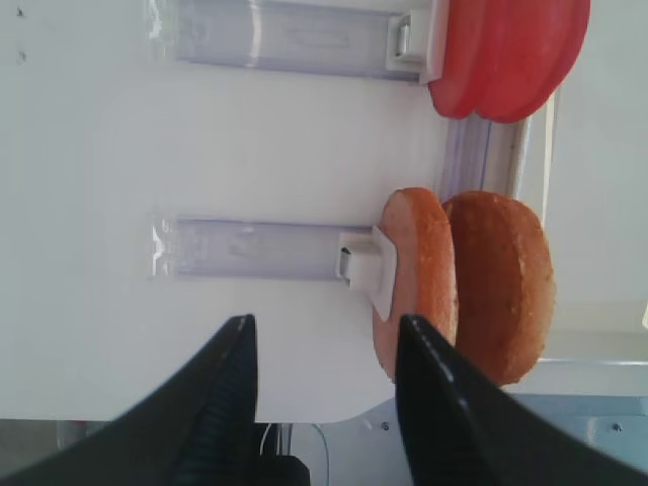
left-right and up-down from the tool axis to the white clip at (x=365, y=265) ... Right: 0.8 in; down: 1.7 in.
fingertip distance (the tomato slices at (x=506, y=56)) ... 6.3 in.
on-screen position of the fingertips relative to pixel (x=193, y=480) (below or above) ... Above.
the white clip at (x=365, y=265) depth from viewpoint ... 9.9 in.
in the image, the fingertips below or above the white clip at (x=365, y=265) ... Below.
